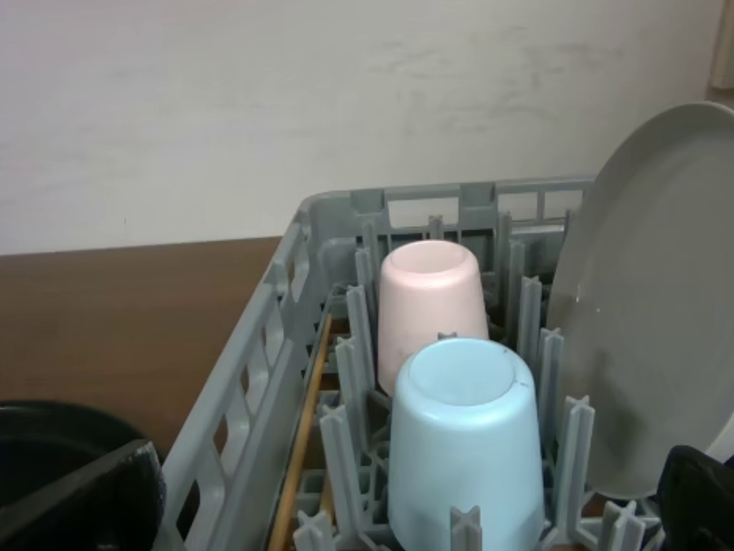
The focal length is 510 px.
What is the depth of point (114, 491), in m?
0.079
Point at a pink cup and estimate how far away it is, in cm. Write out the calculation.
Position in the image: (430, 276)
Endpoints: (378, 317), (485, 317)
Size in pixels = 485 - 378 = 107 px
Physical size: about 6.4 cm
Distance from the camera = focal length * physical size / size in pixels = 510 * 6.4 / 107 = 30.5 cm
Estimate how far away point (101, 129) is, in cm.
57.2
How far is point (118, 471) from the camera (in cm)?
8.1
